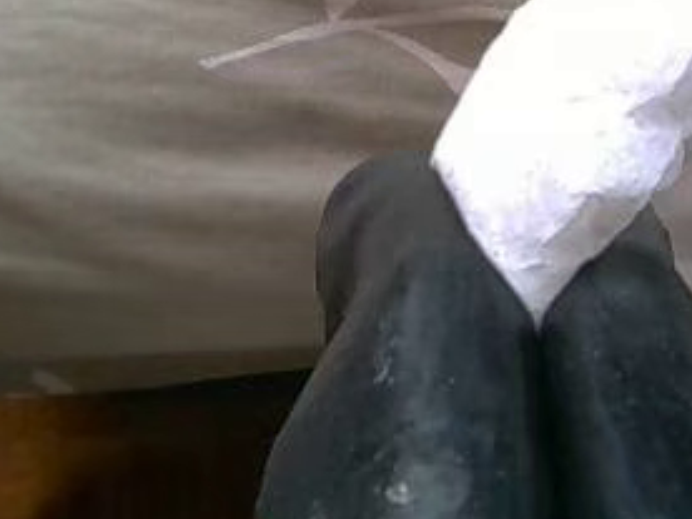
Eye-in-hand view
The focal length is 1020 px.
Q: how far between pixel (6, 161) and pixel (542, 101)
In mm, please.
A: That's roughly 217 mm.
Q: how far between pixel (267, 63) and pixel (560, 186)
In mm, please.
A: That's roughly 195 mm.
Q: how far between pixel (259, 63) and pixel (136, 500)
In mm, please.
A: That's roughly 519 mm.
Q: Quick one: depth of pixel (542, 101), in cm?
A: I'd say 7.0 cm.
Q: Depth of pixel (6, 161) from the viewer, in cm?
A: I'd say 26.3 cm.
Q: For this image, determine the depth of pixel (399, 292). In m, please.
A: The camera is 0.065 m from pixel (399, 292).
